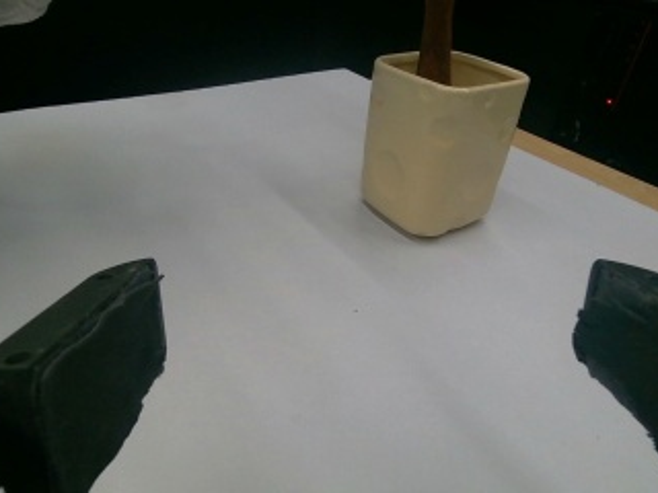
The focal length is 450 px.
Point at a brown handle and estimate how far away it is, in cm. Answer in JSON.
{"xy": [434, 38], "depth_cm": 28.9}
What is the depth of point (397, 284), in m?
0.283
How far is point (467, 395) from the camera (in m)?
0.220
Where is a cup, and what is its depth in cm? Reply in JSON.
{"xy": [439, 144], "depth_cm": 27.4}
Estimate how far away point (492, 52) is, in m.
1.538
